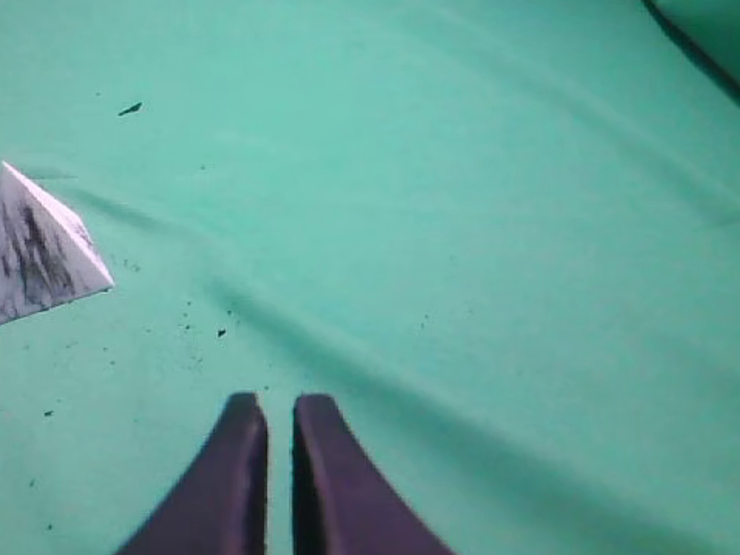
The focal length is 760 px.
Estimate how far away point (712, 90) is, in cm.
48.5
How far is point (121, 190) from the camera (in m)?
0.401
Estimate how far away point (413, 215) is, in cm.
38.2
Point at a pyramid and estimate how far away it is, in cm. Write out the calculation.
Location: (27, 255)
Endpoints: (0, 168), (45, 308)
Size in pixels = √((45 − 0)² + (308 − 168)²) = 147 px
True size ≈ 6.3 cm
Depth = focal length × true size ÷ size in pixels = 760 × 6.3 ÷ 147 = 32.6 cm
